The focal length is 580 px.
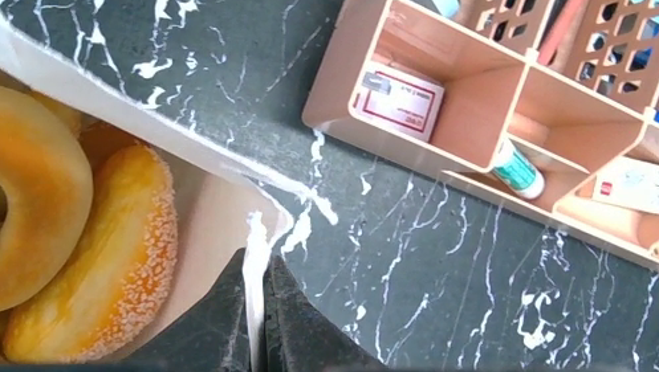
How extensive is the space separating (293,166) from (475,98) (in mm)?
115

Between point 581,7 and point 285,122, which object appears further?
point 581,7

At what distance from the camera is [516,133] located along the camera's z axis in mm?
395

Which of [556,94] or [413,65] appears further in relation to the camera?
[413,65]

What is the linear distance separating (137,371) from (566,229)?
405mm

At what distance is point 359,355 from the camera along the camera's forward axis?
82mm

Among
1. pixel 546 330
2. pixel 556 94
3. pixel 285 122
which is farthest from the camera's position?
pixel 546 330

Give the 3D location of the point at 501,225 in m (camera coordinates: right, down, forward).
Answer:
(0.118, 0.028, 0.411)

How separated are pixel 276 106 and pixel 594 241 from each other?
0.778 feet

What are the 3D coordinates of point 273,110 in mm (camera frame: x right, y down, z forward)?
(-35, -47, 357)

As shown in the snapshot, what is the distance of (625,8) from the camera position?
0.382 meters

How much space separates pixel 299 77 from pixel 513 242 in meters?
0.190

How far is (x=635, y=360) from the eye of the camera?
0.451m

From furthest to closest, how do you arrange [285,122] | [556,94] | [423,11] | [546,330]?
1. [546,330]
2. [285,122]
3. [556,94]
4. [423,11]

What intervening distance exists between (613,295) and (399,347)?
0.559ft

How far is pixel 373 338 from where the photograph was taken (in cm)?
38.6

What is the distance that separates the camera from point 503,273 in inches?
16.27

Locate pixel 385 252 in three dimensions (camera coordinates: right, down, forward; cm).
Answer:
(3.6, 4.4, 38.5)

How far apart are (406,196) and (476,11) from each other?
0.419 ft

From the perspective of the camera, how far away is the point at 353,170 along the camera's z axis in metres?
0.376

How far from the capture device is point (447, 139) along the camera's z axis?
357mm

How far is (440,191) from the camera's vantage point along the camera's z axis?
395 millimetres

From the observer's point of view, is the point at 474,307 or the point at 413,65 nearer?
the point at 413,65
